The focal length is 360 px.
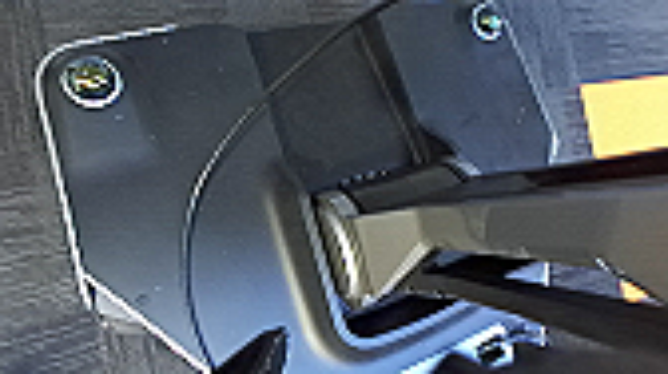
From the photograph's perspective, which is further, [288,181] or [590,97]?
[590,97]

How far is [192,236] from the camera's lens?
14.80 inches

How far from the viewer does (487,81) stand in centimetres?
53.3

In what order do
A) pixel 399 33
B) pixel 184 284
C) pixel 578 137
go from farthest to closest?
pixel 578 137, pixel 399 33, pixel 184 284

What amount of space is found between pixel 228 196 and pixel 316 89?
0.199 meters

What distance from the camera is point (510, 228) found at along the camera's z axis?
182 millimetres

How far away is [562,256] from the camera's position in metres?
0.158

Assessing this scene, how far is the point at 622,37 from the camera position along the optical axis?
1.093 meters

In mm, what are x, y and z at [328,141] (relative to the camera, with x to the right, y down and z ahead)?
(-2, -73, 469)

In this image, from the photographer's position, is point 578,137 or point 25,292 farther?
point 578,137

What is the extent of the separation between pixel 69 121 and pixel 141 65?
9.5 cm

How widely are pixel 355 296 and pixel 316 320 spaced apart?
61mm

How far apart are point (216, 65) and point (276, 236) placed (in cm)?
21.5

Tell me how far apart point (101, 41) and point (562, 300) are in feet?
1.563

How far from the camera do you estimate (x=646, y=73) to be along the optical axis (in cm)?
111.1

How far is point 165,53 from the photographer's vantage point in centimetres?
40.6

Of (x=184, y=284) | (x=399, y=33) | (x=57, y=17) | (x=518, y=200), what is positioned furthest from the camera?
(x=57, y=17)

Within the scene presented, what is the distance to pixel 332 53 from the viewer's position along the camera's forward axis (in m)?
0.515

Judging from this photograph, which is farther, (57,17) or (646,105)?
(646,105)

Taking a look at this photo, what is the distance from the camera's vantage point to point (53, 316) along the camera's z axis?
575 mm

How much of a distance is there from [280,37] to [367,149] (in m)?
0.201

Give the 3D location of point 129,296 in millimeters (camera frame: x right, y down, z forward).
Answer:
(-196, 98, 348)

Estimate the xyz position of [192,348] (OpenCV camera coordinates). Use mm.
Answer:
(-135, 150, 353)
